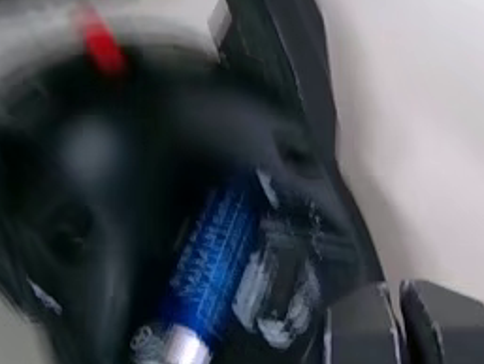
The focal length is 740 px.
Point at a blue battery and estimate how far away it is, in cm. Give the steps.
Pixel: (196, 304)
Edge pixels: (177, 267), (235, 288)
Apparent size = sqrt((235 - 177)^2 + (288 - 267)^2) = 62 px
Physical size ≈ 1.1 cm
Depth = focal length * physical size / apparent size = 740 * 1.1 / 62 = 13.1 cm
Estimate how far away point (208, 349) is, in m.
0.123
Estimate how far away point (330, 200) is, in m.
0.136
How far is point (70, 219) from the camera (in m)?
0.129
